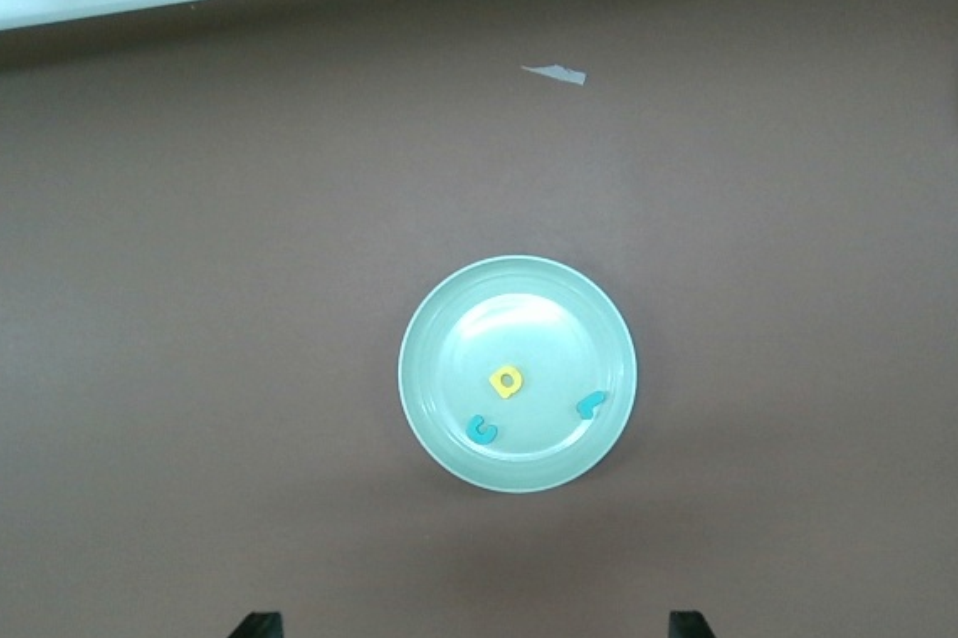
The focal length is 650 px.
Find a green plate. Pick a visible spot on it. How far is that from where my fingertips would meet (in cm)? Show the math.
Where the fingertips would meet: at (478, 626), depth ≈ 16.4 cm
Green plate: at (516, 360), depth ≈ 56.1 cm
Ahead = object depth - fingertip depth = 56.1 - 16.4 = 39.7 cm
Right of the fingertips ≈ 0.8 cm
Down from the fingertips ≈ -7.9 cm
Total distance = √(ahead² + right² + down²) = √(39.7² + 0.8² + (-7.9)²) = 40.5 cm
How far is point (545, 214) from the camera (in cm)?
55.8
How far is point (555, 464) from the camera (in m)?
0.556
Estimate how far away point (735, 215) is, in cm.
55.3
